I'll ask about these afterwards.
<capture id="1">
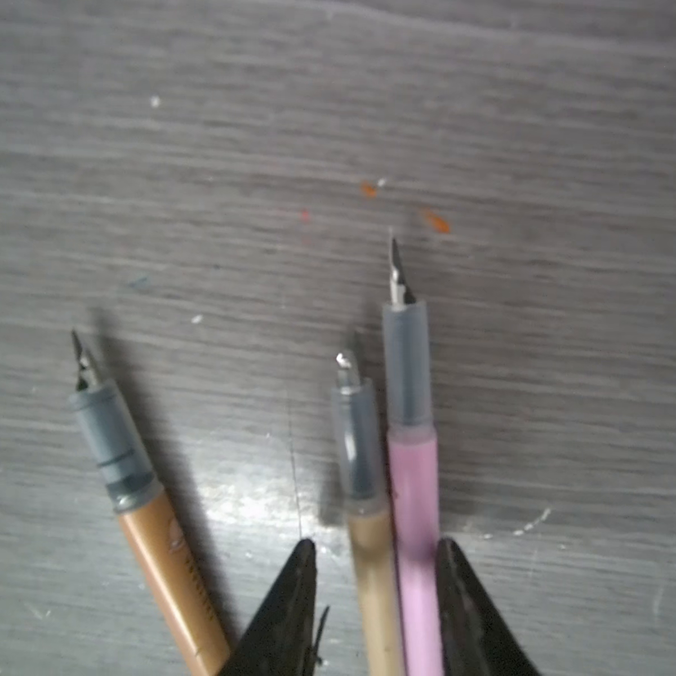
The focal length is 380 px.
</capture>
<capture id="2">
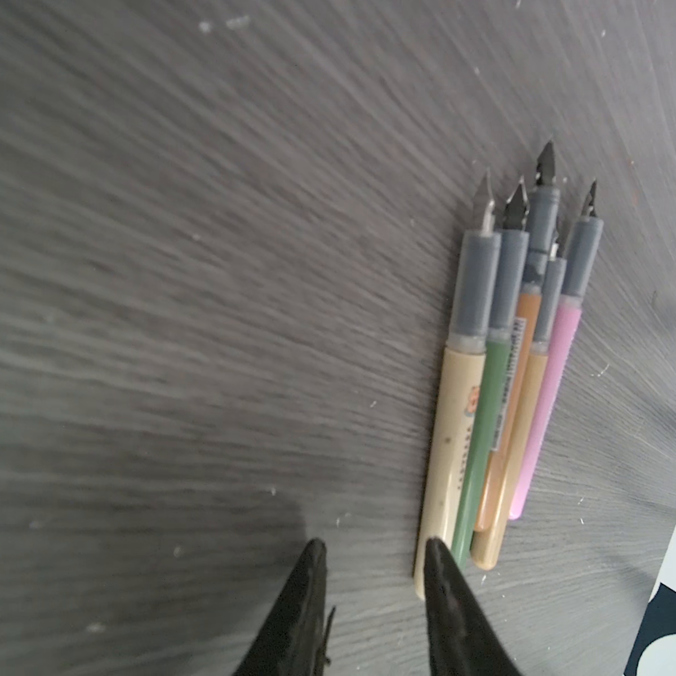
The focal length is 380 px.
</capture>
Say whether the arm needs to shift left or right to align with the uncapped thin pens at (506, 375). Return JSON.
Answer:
{"estimate": "right"}
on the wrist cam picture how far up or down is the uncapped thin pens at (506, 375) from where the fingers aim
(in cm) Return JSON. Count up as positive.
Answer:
{"up_cm": 2.5}
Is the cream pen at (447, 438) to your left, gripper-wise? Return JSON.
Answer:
{"estimate": false}
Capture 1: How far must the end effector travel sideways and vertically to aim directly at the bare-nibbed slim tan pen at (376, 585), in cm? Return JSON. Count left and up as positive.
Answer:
{"left_cm": 0.0, "up_cm": -0.9}
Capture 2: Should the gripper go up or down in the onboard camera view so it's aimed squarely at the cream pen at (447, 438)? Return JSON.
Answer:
{"estimate": "up"}
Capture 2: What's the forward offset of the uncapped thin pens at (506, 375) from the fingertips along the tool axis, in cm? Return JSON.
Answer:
{"estimate_cm": 4.0}
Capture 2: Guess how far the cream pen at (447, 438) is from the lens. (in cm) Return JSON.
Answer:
{"estimate_cm": 11.3}
